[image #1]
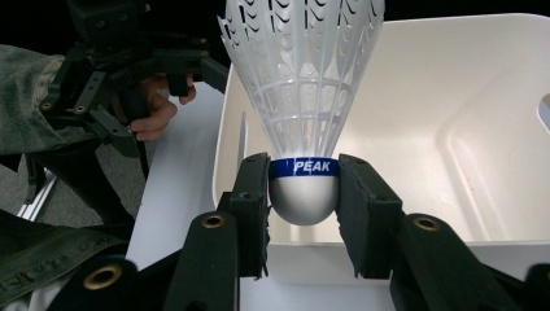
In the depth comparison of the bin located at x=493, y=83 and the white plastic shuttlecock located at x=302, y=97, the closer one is the white plastic shuttlecock.
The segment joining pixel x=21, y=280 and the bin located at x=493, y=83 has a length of 0.591 metres.
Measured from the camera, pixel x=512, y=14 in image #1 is 0.227 metres away.
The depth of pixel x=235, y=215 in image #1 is 0.072 metres.
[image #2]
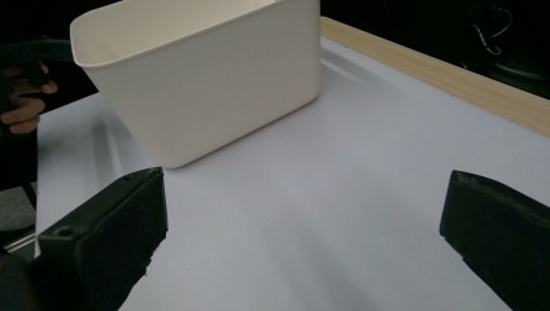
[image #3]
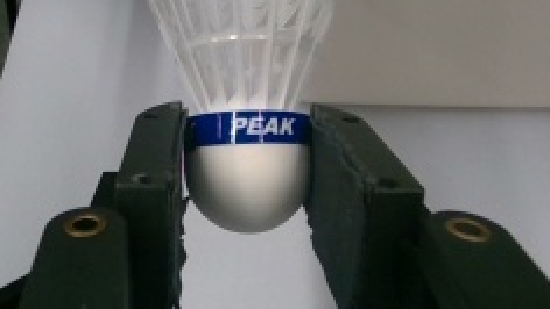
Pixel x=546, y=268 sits 0.251 metres from the camera.
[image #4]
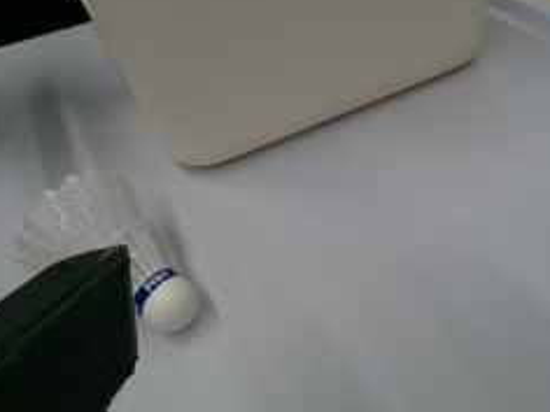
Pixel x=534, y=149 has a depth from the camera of 0.286 metres.
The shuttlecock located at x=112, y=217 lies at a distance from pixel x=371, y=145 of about 0.160 metres.
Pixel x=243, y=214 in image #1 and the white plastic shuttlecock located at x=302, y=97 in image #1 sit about 0.039 metres from each other.
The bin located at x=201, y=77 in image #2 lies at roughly 0.277 metres from the camera.
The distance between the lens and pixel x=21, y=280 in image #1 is 0.359 metres.
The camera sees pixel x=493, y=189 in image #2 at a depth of 0.070 metres.
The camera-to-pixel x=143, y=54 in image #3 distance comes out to 0.282 metres.
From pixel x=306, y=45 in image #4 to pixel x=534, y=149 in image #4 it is 0.147 metres.
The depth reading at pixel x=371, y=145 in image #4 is 0.316 metres.
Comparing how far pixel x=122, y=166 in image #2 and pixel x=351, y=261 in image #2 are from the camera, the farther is pixel x=122, y=166 in image #2.
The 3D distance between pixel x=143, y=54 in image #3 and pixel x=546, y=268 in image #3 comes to 0.224 metres.
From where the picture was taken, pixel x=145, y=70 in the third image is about 0.277 metres away.
